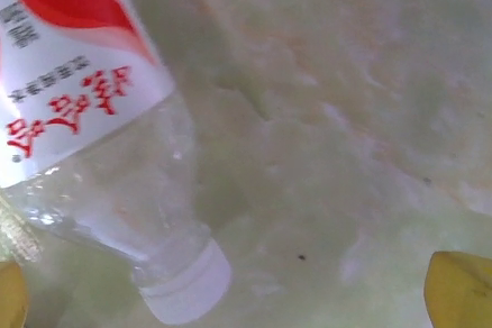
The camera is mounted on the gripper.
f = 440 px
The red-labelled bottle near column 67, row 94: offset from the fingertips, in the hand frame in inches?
1.6 inches left, 1.1 inches up and 1.4 inches forward.
